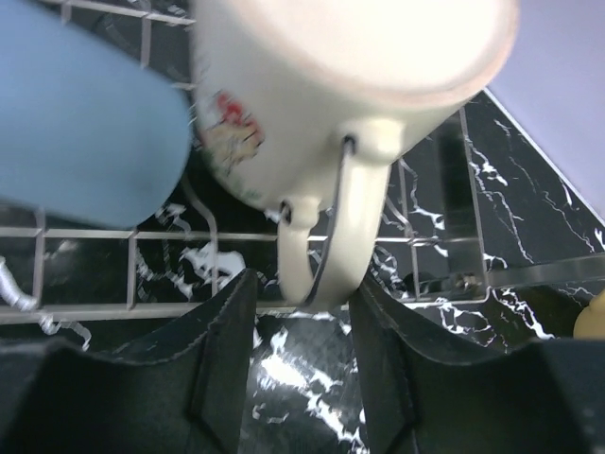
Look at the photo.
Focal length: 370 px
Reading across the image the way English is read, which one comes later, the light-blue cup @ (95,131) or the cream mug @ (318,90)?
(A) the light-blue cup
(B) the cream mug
(B)
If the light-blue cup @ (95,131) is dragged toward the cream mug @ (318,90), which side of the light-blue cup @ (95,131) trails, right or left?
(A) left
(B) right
(A)
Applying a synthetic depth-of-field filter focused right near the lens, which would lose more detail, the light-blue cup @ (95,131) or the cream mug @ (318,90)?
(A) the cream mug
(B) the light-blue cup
(B)
